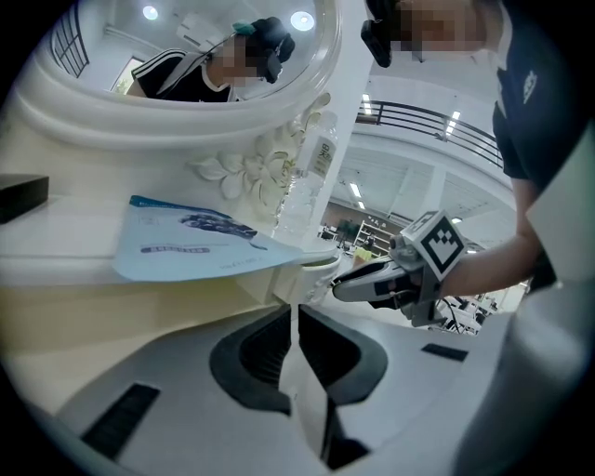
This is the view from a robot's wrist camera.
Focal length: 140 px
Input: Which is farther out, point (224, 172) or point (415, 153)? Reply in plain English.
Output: I'd go with point (415, 153).
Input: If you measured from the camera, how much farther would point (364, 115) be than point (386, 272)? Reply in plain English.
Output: 205.2cm farther.
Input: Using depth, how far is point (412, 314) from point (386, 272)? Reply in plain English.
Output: Roughly 7.5cm in a straight line.
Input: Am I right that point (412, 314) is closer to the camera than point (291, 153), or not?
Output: yes
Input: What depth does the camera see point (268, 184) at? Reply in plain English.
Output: Maybe 22.0cm.
